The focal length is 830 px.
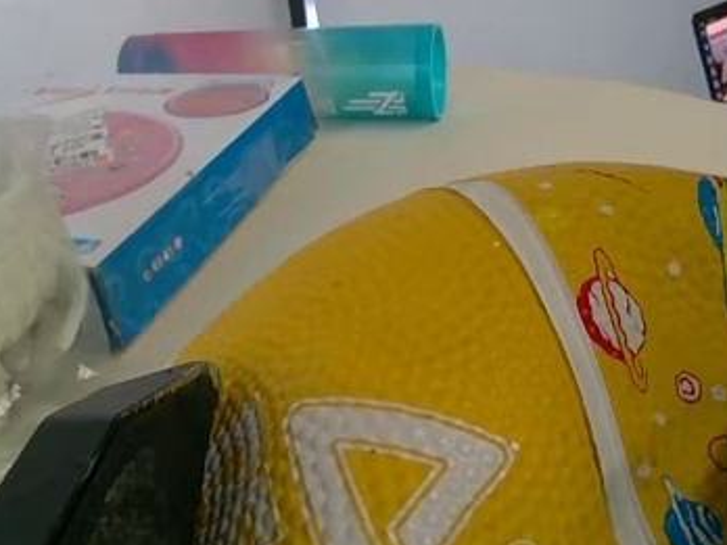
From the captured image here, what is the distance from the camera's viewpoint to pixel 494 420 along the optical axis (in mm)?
89

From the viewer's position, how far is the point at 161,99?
53.3 centimetres

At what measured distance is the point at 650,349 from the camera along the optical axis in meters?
0.099

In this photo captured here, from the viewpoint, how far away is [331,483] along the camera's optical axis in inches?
3.29

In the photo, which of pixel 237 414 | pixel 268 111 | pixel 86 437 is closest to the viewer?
pixel 86 437

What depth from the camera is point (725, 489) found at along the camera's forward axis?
0.094m

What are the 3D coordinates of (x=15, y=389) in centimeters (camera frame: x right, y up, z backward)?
(-13.0, -4.4, -31.4)

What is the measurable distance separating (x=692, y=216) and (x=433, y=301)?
0.042 meters

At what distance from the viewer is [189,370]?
9.8cm

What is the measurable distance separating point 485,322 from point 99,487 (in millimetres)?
47

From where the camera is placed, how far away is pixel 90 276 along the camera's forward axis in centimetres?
36.4

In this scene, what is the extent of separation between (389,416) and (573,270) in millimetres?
33

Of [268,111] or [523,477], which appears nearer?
[523,477]

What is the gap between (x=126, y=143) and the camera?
479mm

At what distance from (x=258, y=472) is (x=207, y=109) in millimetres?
441

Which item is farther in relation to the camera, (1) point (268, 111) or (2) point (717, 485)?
(1) point (268, 111)

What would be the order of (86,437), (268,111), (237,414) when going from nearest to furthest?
(86,437), (237,414), (268,111)

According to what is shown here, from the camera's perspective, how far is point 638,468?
0.092 meters

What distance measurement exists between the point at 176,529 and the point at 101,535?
0.018 metres

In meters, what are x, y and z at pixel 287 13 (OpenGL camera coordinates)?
(-0.077, 0.266, -0.858)

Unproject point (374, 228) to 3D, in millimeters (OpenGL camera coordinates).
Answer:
(2, 6, -116)

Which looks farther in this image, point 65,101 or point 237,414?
point 65,101

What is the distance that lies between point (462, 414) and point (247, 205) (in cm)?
39.8
